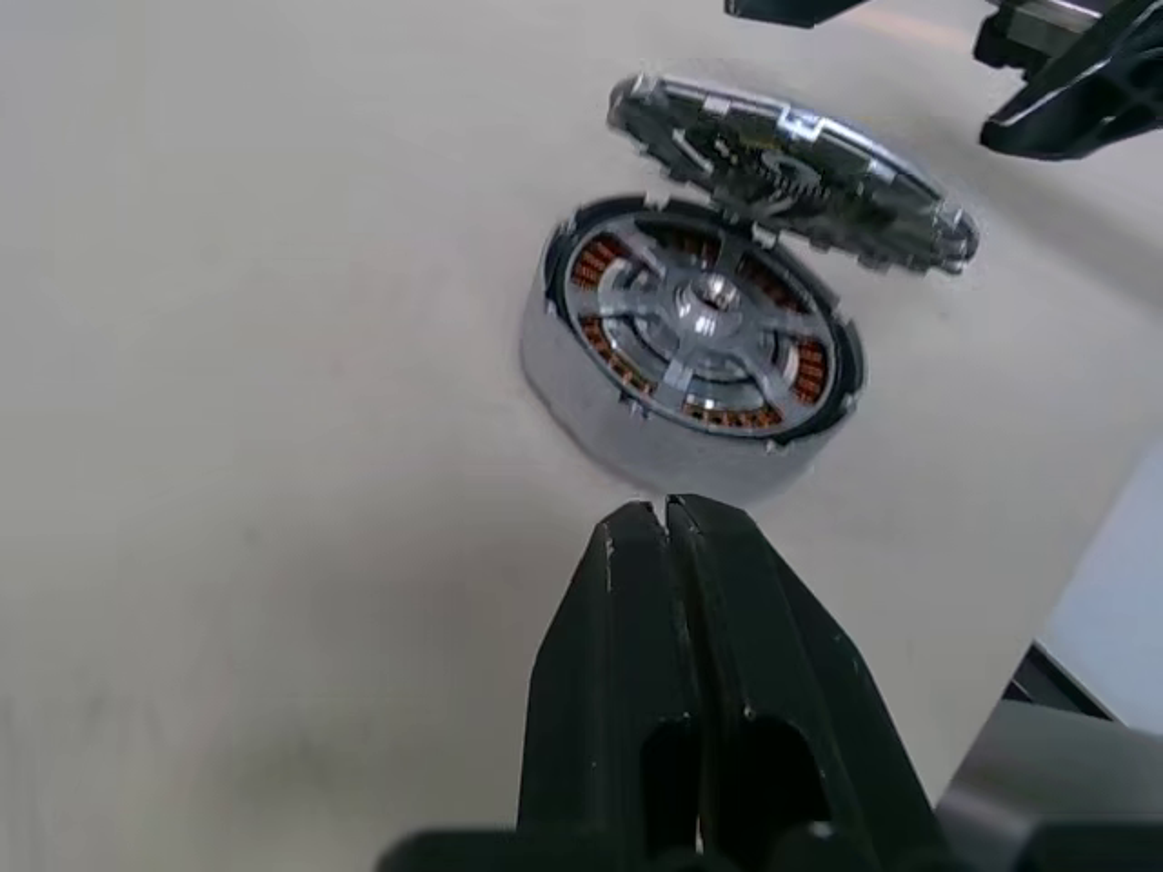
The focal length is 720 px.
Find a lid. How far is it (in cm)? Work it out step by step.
Location: (785, 168)
Endpoints: (612, 104), (976, 240)
Size in the image = sqrt((976 - 612)^2 + (240 - 104)^2) = 389 px
Physical size ≈ 8.3 cm
Distance from the camera = focal length * physical size / size in the image = 720 * 8.3 / 389 = 15.4 cm
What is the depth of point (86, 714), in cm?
10.7
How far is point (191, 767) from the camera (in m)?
0.108
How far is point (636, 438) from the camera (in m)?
0.163
